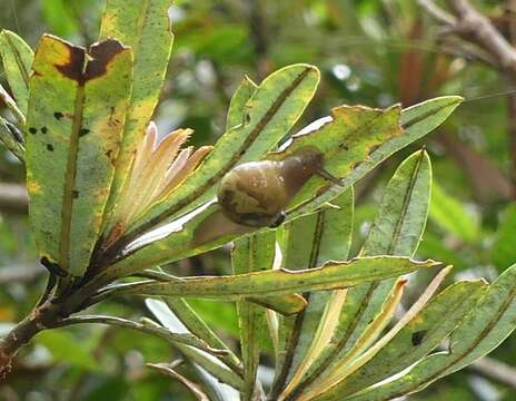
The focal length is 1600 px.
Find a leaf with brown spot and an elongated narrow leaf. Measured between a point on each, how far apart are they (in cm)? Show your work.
Leaf with brown spot: pixel (71, 152), depth ≈ 33.2 cm
Elongated narrow leaf: pixel (227, 230), depth ≈ 33.6 cm
Gap in the image plane ≈ 3.6 cm
Depth gap = 33.6 − 33.2 = 0.4 cm
Total distance = √(gap in the image plane² + depth gap²) = √(3.6² + 0.4²) = 3.6 cm
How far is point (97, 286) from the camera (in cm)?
35.2
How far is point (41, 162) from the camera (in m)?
0.34
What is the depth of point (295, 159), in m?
0.33
